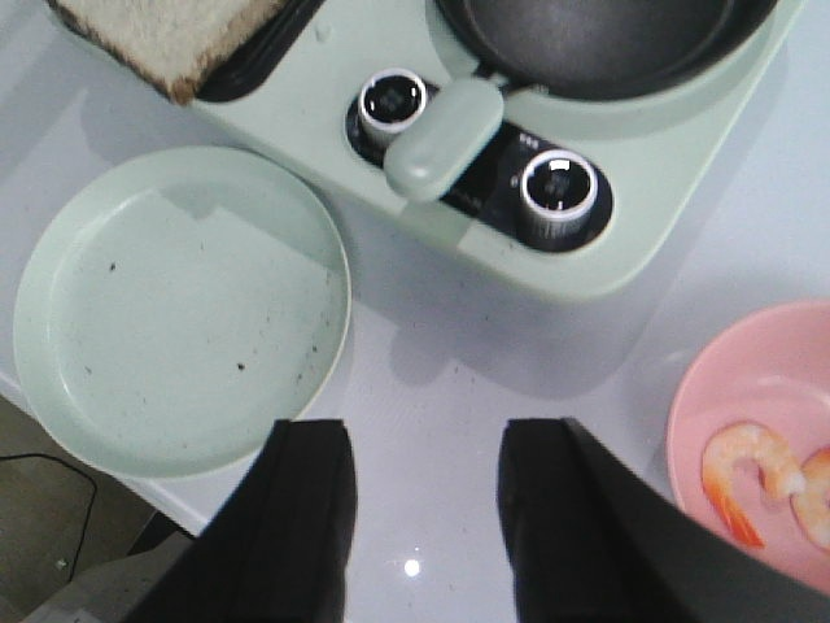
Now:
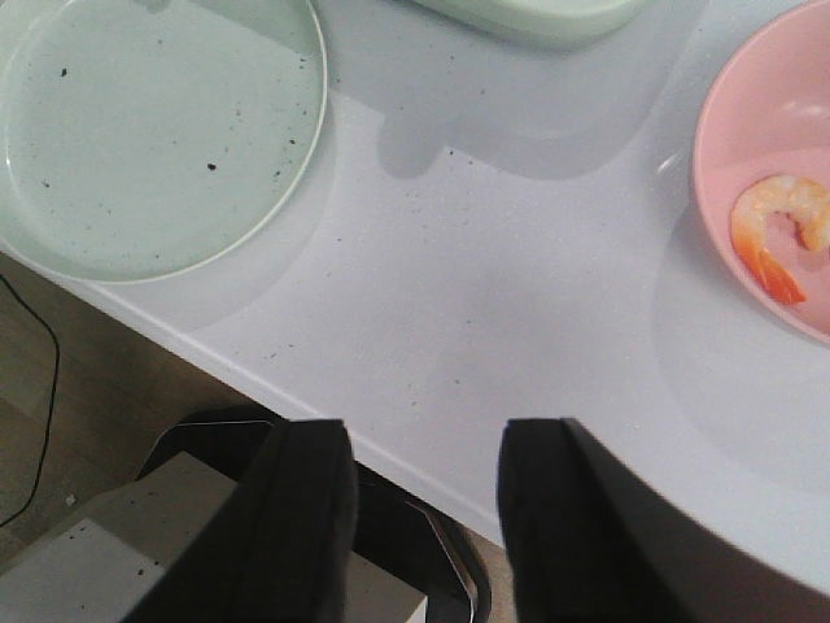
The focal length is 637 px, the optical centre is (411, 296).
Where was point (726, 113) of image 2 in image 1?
[697, 383]
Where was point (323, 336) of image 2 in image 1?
hidden
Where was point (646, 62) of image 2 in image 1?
[631, 299]
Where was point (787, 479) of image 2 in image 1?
out of view
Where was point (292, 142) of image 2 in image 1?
[314, 349]
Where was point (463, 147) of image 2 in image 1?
[467, 363]
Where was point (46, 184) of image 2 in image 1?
[88, 370]
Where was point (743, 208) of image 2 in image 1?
[713, 452]
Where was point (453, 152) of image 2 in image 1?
[458, 368]
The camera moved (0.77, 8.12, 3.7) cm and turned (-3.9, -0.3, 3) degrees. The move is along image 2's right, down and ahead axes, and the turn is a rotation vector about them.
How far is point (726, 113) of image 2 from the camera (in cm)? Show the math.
Match in image 1: (697, 383)
Lens distortion: small
With the camera's turn undone = (697, 383) rotated by (3.9, 0.3, -3) degrees = (702, 324)
Parallax in y = 324 - 113 = 211 px
Pixels from centre = 324 - 296 = 28 px
Depth = (focal length * move down - pixels from centre * move ahead) / parallax = (637 * 8.12 - 28 * 3.7) / 211 = (5172.44 - 103.6) / 211 = 5068.84 / 211 = 24.0 cm
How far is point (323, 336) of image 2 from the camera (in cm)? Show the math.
Match in image 1: hidden, so can't triangulate
Depth by eye ≈ 29.3 cm
